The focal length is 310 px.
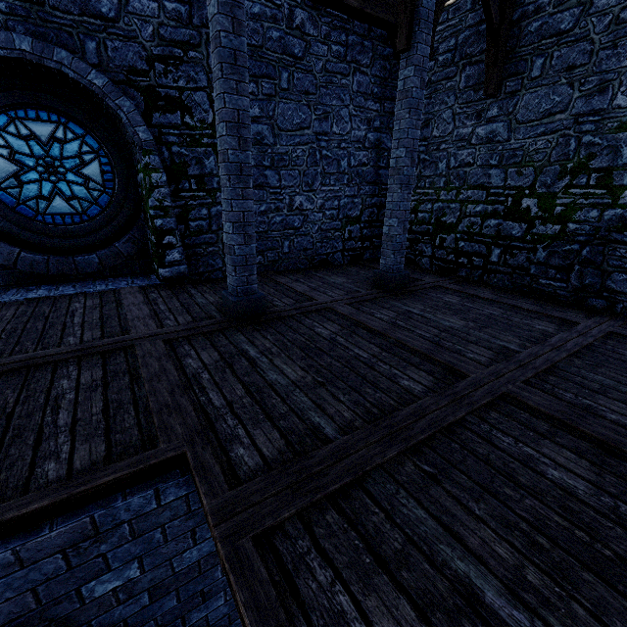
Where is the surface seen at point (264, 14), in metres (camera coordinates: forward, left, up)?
(6.21, 0.98, 5.93)

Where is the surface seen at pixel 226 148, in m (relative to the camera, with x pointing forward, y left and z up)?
(4.05, 1.12, 2.13)

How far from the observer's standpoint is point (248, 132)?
162 inches

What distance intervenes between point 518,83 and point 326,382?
7.16 meters

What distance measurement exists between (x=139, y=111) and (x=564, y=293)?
8562mm

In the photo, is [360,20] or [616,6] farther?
[360,20]

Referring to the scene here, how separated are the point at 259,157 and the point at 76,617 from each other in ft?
24.2

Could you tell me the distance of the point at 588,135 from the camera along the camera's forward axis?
5461 millimetres

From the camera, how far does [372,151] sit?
8.59 m

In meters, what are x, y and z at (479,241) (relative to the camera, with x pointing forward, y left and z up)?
(7.37, -3.90, 1.69)

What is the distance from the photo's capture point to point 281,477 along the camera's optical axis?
2.12 metres

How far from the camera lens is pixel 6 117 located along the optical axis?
218 inches

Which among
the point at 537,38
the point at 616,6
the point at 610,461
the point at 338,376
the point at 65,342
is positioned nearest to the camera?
the point at 610,461

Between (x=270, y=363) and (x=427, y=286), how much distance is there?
180 inches

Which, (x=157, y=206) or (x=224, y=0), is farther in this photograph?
(x=157, y=206)

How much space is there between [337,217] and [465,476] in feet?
24.4

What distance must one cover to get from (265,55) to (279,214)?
10.3ft

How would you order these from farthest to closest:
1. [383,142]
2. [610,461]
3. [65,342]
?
1. [383,142]
2. [65,342]
3. [610,461]

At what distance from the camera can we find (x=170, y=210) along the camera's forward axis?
6.12 m

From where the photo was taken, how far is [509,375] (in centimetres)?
342

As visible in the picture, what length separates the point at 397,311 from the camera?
5426 mm

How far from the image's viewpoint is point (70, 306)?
5.29 metres

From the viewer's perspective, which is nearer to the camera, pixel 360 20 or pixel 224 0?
pixel 224 0
